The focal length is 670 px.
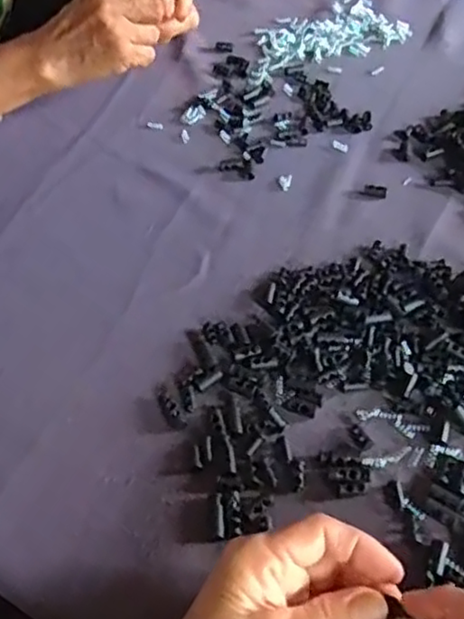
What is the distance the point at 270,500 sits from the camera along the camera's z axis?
376 mm

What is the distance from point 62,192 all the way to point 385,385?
0.300 metres

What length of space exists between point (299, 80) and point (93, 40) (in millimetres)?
199

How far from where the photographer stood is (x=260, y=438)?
40.0cm

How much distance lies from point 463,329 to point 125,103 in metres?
0.372

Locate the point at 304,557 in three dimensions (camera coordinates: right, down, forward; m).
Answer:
(0.032, 0.111, 0.305)

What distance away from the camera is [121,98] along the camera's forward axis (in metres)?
0.627

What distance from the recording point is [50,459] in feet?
1.298

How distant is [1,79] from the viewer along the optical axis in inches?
22.24

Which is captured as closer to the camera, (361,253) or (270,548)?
(270,548)

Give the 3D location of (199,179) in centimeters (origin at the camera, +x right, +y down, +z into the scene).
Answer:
(-2.7, -10.9, 55.5)

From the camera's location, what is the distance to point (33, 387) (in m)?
0.425

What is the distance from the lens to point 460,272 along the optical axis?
47.3 centimetres

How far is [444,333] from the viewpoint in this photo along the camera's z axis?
44.3cm

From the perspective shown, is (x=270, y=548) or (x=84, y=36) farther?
(x=84, y=36)

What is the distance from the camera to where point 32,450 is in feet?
1.309

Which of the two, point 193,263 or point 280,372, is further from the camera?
point 193,263

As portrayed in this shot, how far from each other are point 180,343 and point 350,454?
13.1 centimetres

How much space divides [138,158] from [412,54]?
0.303 meters

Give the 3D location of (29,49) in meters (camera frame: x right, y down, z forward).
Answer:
(-0.175, -0.225, 0.562)

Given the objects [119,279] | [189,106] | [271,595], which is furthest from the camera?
[189,106]

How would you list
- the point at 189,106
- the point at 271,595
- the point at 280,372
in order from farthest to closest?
1. the point at 189,106
2. the point at 280,372
3. the point at 271,595

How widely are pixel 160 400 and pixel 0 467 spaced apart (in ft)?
0.333
